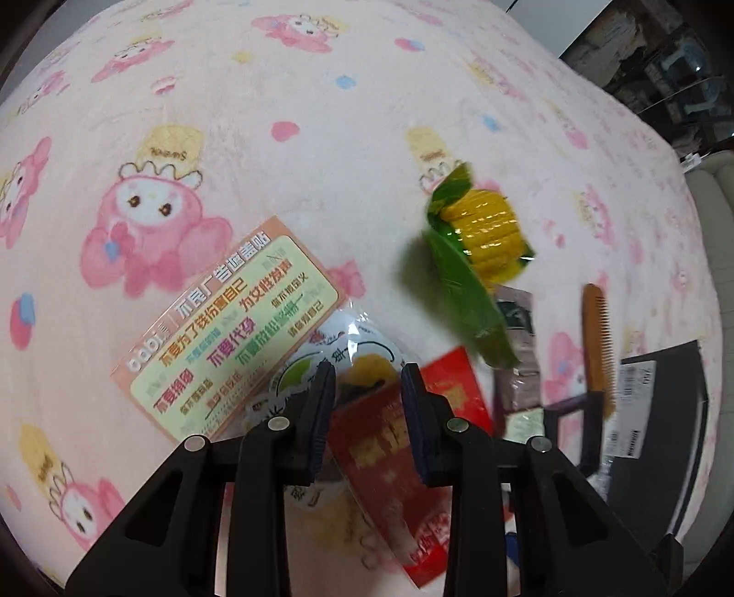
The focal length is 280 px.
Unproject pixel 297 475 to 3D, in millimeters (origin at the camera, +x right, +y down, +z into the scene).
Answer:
(-18, 47, 64)

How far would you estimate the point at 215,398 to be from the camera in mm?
100

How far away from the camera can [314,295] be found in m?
0.125

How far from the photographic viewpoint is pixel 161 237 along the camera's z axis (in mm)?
105

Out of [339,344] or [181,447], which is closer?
[181,447]

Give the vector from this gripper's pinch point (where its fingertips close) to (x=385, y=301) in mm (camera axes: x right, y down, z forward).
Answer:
(10, -34, 7)

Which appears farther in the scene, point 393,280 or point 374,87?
point 374,87

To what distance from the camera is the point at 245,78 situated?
13.7 centimetres

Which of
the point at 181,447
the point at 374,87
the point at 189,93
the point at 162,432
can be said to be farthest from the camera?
the point at 374,87

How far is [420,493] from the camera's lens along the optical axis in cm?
12.0

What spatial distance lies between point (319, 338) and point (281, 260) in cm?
3.9

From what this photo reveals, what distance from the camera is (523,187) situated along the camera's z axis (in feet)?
0.637

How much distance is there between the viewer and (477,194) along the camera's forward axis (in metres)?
0.145

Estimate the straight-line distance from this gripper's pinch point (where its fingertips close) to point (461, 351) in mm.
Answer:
56

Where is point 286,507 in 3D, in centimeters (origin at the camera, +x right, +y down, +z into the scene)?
(-3.6, 9.5, 10.0)

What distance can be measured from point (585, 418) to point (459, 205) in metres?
0.187

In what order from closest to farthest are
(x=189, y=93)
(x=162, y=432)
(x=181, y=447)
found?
(x=181, y=447)
(x=162, y=432)
(x=189, y=93)

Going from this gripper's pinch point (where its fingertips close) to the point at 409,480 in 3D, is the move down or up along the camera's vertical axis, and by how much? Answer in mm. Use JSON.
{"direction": "down", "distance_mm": 56}

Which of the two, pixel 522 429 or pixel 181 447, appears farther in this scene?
pixel 522 429

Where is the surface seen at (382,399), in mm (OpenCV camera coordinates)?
(8, 46, 125)

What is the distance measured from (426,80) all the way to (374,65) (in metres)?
0.049

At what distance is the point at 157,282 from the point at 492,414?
0.610 feet

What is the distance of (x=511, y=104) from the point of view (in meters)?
0.225

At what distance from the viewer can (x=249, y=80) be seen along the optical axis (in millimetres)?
138

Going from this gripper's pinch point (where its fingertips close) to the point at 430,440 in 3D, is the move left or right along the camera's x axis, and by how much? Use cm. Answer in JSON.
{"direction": "right", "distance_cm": 1.9}

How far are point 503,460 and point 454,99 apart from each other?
0.852 feet

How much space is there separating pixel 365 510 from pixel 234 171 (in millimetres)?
183
